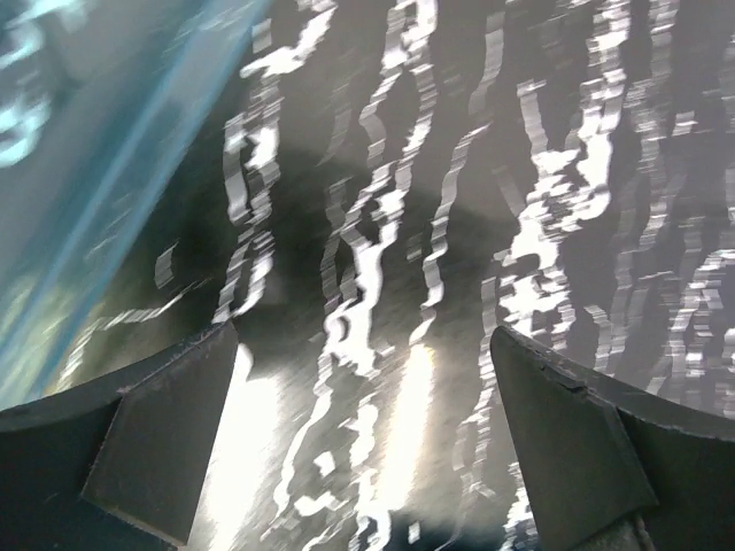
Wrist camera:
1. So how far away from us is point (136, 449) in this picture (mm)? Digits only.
86
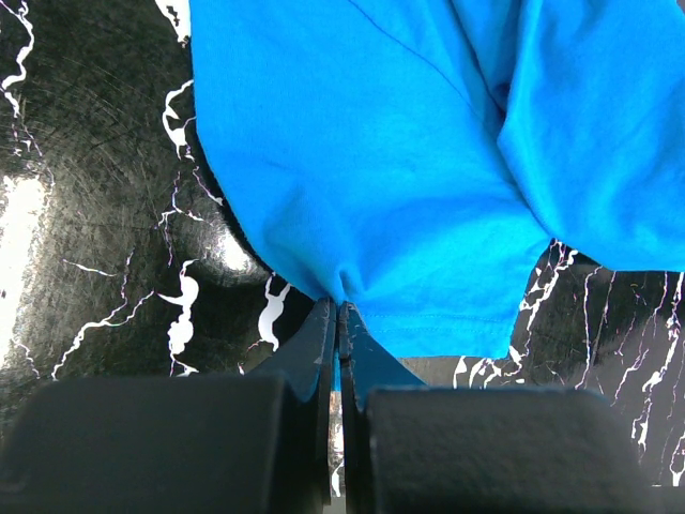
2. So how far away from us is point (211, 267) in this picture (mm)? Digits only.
154
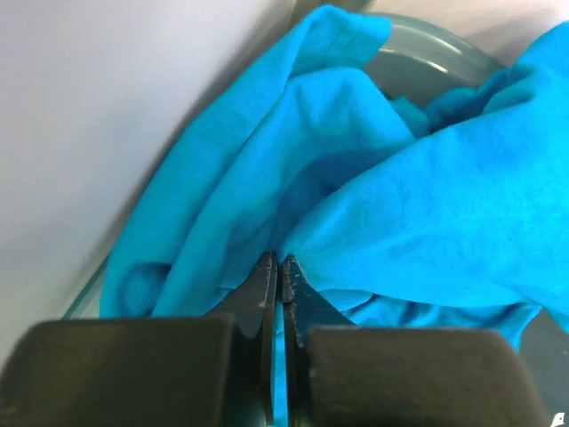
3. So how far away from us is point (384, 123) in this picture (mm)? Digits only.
147
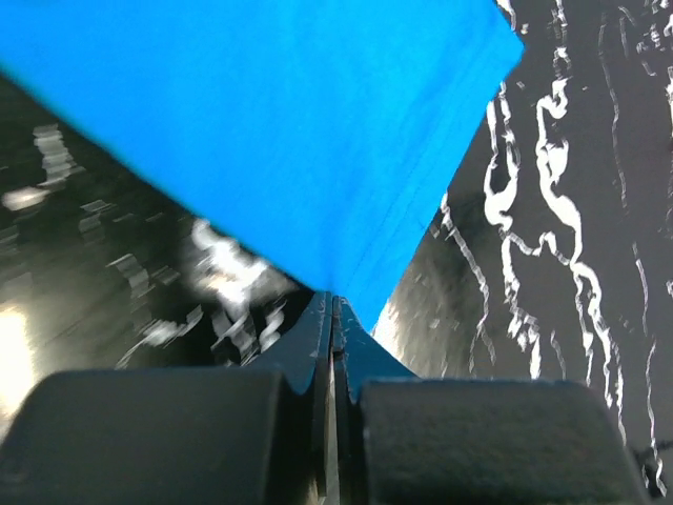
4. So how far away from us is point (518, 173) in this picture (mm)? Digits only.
205
